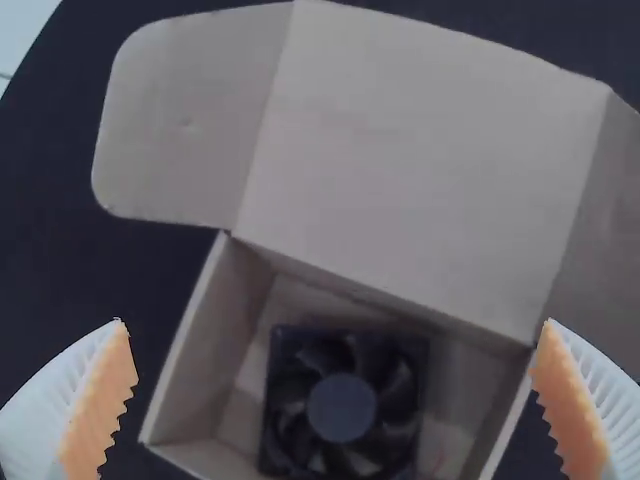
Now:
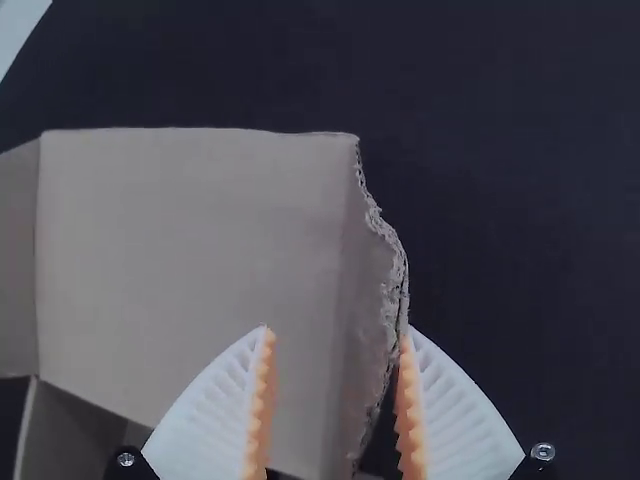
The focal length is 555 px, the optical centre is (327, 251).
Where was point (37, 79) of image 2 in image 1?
out of view
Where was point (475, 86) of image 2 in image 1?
[605, 53]
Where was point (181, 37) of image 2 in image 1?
out of view
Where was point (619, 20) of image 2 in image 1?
out of view
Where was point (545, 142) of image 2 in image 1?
out of view
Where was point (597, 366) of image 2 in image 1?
out of view
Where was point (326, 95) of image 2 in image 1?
[483, 25]
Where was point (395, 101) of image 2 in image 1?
[543, 46]
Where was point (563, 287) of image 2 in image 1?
out of view
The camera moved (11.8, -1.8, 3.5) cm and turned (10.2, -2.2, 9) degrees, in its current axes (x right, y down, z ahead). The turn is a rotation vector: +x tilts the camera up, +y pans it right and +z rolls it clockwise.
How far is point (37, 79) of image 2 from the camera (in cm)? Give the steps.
Match in image 1: out of view, so can't triangulate
Estimated depth ~ 53.2 cm
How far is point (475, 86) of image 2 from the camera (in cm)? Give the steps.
Match in image 1: (605, 53)
Lens distortion: too large to triangulate
Estimated depth ~ 34.8 cm
